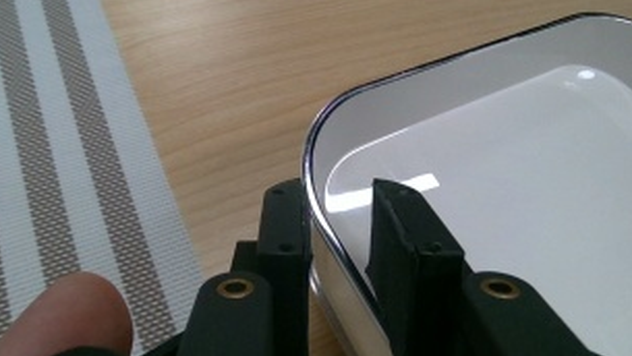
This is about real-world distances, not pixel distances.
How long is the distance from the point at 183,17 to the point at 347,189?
13.1cm

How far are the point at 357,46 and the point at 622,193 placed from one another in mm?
135

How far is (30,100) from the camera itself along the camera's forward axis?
0.181 m

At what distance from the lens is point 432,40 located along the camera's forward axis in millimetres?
248

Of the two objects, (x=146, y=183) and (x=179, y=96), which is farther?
(x=179, y=96)

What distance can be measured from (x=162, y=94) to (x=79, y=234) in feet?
0.234

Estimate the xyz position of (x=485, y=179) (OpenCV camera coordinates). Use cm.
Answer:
(6.3, 0.0, 16.9)

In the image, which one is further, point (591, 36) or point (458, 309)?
point (591, 36)

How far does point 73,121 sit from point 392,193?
0.143m

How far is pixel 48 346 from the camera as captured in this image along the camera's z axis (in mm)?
64

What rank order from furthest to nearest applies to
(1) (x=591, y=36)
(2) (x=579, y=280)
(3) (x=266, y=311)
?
(1) (x=591, y=36) → (2) (x=579, y=280) → (3) (x=266, y=311)

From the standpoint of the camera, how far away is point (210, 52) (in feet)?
0.701

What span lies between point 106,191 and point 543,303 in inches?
5.88

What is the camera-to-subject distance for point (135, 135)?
181mm

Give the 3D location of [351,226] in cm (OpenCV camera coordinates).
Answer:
(1.1, 1.6, 14.7)

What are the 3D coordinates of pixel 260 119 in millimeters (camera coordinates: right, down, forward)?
(-25, -26, 197)

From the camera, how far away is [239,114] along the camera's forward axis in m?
0.196

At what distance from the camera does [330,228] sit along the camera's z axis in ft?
0.329

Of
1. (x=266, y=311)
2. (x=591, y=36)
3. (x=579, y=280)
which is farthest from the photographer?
(x=591, y=36)

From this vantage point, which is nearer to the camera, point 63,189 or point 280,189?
point 280,189

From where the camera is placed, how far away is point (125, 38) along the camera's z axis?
0.685 feet

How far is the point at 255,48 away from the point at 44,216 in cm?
12.1

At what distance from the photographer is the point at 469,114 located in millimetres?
180
